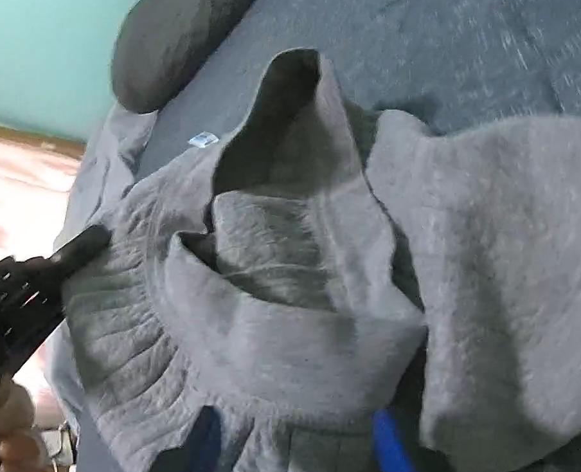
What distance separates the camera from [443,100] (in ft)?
0.90

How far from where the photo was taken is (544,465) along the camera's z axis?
0.439 feet

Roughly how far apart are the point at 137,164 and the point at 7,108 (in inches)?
42.83

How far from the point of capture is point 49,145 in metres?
1.75

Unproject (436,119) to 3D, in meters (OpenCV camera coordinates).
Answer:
(0.106, -0.091, 0.273)

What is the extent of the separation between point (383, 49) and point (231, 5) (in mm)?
579

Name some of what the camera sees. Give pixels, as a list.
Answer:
- heathered grey sweatshirt [527, 233]

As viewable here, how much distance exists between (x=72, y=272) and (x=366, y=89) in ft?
0.97

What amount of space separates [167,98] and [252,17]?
43.0 cm

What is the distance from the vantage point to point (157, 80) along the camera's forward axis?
1.00 metres

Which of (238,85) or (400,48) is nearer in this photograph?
(400,48)

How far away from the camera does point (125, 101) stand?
110.0 centimetres

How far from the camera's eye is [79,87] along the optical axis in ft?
4.83

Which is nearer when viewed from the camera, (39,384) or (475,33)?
(475,33)

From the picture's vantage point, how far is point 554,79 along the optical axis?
199mm

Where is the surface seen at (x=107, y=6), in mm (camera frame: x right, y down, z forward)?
(-617, -831, 1095)

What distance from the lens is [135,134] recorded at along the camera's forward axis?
3.983ft

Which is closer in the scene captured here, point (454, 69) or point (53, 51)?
point (454, 69)
